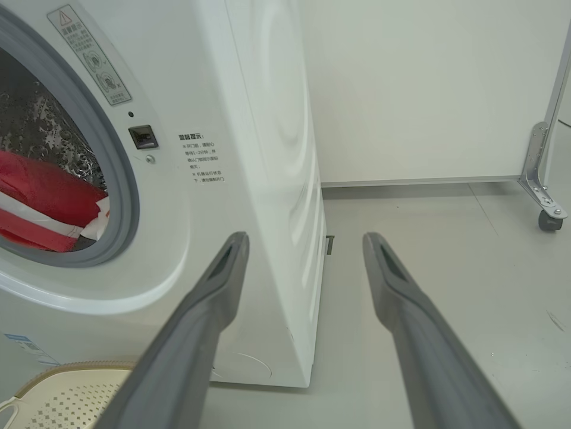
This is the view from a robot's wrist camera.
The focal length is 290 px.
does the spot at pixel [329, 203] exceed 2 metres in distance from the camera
no
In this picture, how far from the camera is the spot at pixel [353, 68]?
0.794 metres
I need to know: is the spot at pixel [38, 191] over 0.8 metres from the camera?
no
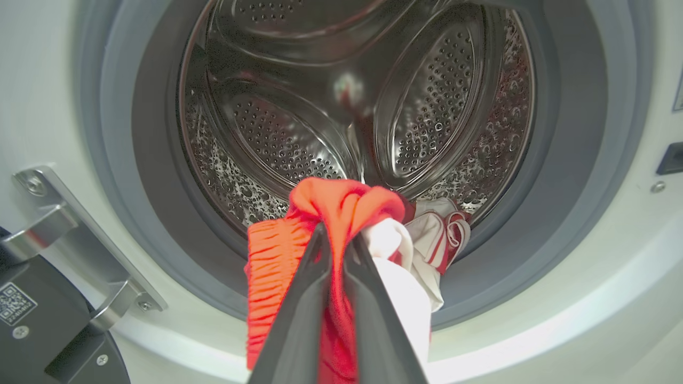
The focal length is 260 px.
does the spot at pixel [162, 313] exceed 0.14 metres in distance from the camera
yes
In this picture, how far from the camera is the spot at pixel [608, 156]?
0.144 metres
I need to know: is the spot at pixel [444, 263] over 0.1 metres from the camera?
yes
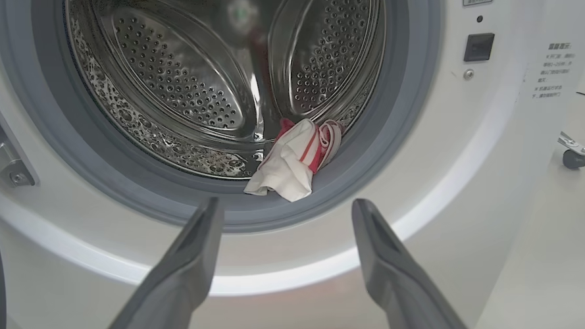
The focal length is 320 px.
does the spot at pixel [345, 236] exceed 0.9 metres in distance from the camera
no
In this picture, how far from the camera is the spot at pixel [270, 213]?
0.353 metres
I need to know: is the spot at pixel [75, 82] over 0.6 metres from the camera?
no
